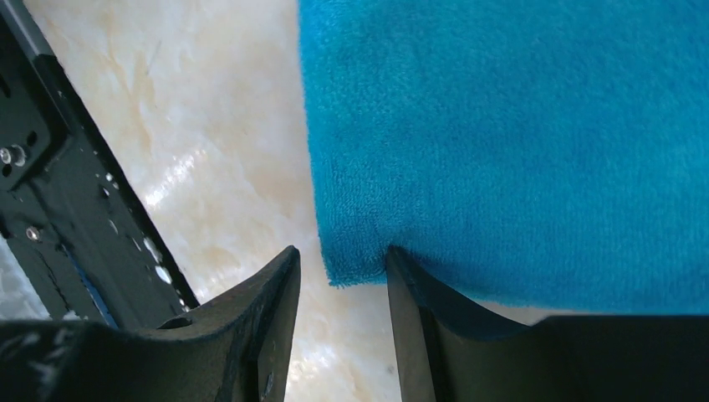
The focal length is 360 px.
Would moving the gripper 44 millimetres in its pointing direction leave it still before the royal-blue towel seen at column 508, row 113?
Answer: No.
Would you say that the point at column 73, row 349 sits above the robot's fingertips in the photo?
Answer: No.
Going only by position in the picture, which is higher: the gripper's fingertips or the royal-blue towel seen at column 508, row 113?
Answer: The royal-blue towel seen at column 508, row 113.
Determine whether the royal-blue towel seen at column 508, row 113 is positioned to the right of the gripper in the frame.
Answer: Yes.
